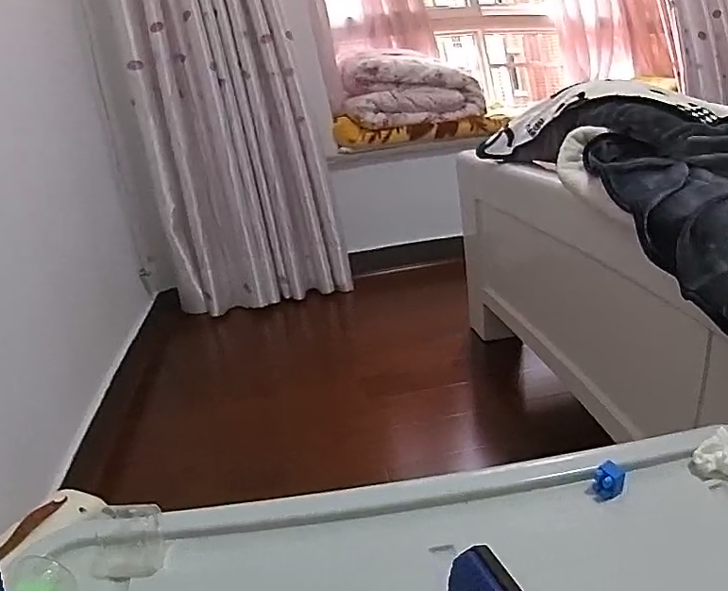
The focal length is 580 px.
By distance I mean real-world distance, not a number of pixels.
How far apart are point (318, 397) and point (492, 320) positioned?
0.48 metres

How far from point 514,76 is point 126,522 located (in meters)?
2.72

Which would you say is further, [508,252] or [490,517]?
[508,252]

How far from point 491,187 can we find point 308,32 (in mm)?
989

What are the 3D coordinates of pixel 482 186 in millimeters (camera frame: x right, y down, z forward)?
(271, -247, 1275)

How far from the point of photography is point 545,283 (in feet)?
3.48

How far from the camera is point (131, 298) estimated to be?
1.64 metres

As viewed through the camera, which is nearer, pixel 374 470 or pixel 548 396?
pixel 374 470

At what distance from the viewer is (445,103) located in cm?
197.1

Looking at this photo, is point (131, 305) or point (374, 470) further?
point (131, 305)

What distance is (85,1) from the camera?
155.1 centimetres

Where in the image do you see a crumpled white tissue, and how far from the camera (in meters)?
(723, 454), 0.373 meters

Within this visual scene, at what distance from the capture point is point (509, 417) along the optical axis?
119.0 centimetres

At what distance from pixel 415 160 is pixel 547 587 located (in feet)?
5.94

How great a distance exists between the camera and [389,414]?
1.25 m

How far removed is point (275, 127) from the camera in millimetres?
1769

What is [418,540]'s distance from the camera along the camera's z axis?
366mm

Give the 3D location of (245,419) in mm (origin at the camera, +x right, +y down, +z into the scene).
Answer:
(-270, 285, 1297)
